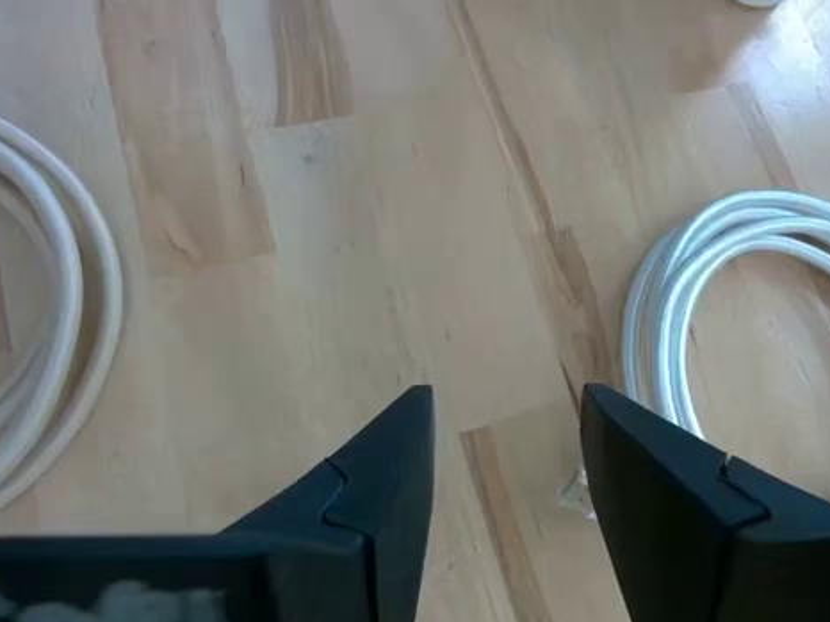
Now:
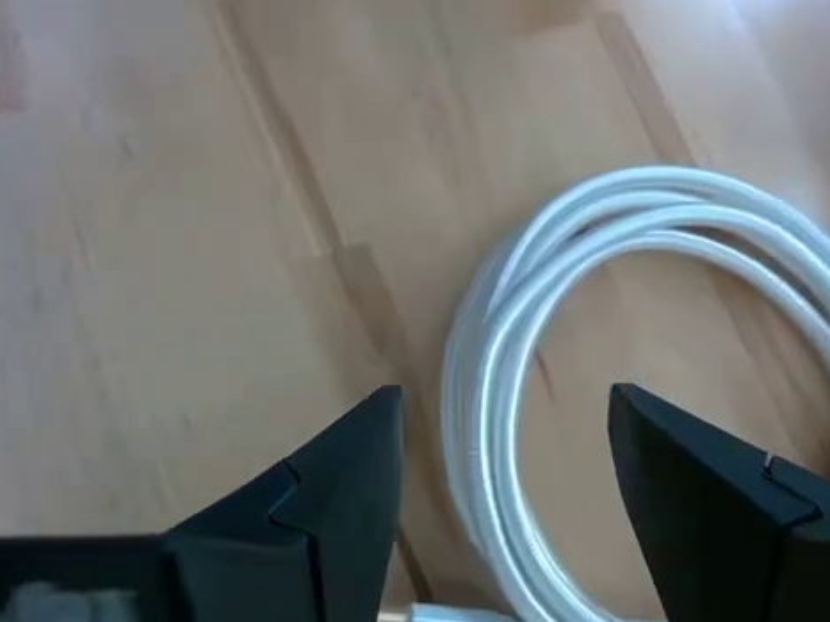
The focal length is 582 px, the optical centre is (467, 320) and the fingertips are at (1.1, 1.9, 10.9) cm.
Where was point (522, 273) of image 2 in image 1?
[682, 258]
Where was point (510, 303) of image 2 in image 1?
[673, 278]
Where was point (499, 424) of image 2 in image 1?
[672, 365]
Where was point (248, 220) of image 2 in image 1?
[491, 203]
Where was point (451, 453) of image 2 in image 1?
[632, 377]
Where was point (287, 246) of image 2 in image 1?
[516, 225]
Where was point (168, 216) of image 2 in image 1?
[439, 197]
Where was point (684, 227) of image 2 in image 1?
[792, 234]
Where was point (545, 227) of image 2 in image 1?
[698, 228]
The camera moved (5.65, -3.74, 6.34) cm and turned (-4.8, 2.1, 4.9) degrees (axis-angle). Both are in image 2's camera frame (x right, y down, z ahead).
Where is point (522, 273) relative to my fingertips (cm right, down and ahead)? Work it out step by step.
In image 1: (682, 258)
Lens distortion: small
With the camera's turn undone = (682, 258) rotated by (4.8, -2.1, -4.9) degrees = (653, 192)
Parallax in x = 653 − 522 = 131 px
Pixels from centre = 653 − 467 = 186 px
Depth = (focal length × move right − pixels from centre × move ahead) / parallax = (582 × 5.65 − 186 × 6.34) / 131 = (3288.3 − 1179.24) / 131 = 2109.06 / 131 = 16.1 cm
Right of the camera = (x − centre x) × depth / focal length = (522 − 467) × 16.1 / 582 = 1.5 cm
Down from the camera = (y − centre y) × depth / focal length = (273 − 320) × 16.1 / 582 = -1.3 cm
Offset = (right, down, depth) − fingertips = (1.5, -1.3, 16.1) − (1.1, 1.9, 10.9) = (0.4, -3.2, 5.2) cm
Would the fingertips close on that exact spot? no
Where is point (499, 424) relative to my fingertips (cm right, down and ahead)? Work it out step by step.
In image 1: (672, 365)
Lens distortion: small
With the camera's turn undone = (672, 365) rotated by (4.8, -2.1, -4.9) degrees = (649, 299)
Parallax in x = 649 − 499 = 150 px
Pixels from centre = 649 − 467 = 182 px
Depth = (focal length × move right − pixels from centre × move ahead) / parallax = (582 × 5.65 − 182 × 6.34) / 150 = (3288.3 − 1153.88) / 150 = 2134.42 / 150 = 14.2 cm
Right of the camera = (x − centre x) × depth / focal length = (499 − 467) × 14.2 / 582 = 0.8 cm
Down from the camera = (y − centre y) × depth / focal length = (424 − 320) × 14.2 / 582 = 2.5 cm
Offset = (right, down, depth) − fingertips = (0.8, 2.5, 14.2) − (1.1, 1.9, 10.9) = (-0.3, 0.6, 3.3) cm
Would the fingertips close on that exact spot? no
